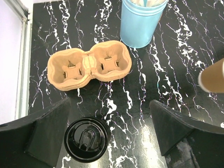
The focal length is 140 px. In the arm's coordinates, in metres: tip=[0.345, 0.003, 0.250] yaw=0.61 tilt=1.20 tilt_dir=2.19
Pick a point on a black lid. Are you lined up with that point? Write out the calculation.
Black lid: at (86, 140)
Spot straight below the gripper: (112, 120)
Error right in the picture ≈ -0.053 m
Error up in the picture ≈ -0.047 m
Picture right, in the arm's axes = (cos(yaw), sin(yaw)) = (cos(0.61), sin(0.61)) = (0.820, 0.573)
Picture up, in the arm's axes = (-sin(yaw), cos(yaw)) = (-0.573, 0.820)
Move = error right × picture right + error up × picture up = -0.053 × (0.820, 0.573) + (-0.047) × (-0.573, 0.820) = (-0.017, -0.069) m
Target = tip + move = (0.345, 0.003) + (-0.017, -0.069) = (0.328, -0.066) m
Distance to move = √((-0.017)² + (-0.069)²) = 0.071 m
Lined up (within 0.02 m)? 0.071 ≥ 0.02, so no
